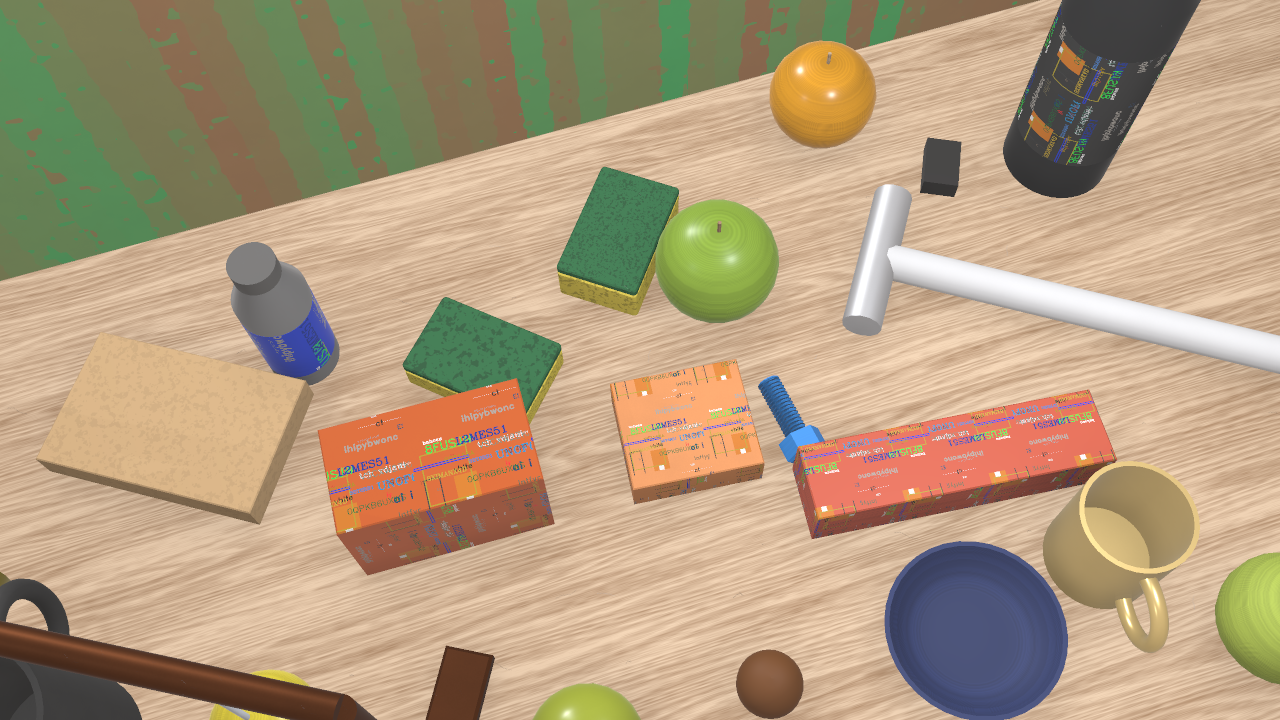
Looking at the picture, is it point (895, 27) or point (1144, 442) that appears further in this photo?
point (895, 27)

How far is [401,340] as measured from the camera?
85.8 centimetres

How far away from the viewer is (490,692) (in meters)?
0.750

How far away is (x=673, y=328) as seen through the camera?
2.816ft

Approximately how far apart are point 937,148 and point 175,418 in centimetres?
56.6

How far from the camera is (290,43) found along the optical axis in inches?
41.48

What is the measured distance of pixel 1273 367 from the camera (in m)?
0.820

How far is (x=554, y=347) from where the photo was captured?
0.824m

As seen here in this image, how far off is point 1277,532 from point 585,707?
0.456 meters

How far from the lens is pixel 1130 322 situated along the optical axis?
2.718 feet

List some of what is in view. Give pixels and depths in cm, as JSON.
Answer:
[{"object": "mug", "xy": [1132, 533], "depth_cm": 78.3}]

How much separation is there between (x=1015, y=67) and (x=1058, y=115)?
14.0 centimetres

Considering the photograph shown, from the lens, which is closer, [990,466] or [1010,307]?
[990,466]

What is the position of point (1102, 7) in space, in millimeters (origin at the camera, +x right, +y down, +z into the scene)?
(277, -211, 739)

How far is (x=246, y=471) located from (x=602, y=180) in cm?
31.1

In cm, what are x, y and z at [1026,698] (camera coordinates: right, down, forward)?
(22.8, 20.0, 72.7)

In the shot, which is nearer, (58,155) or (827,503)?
(827,503)

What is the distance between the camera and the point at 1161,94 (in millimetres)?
939
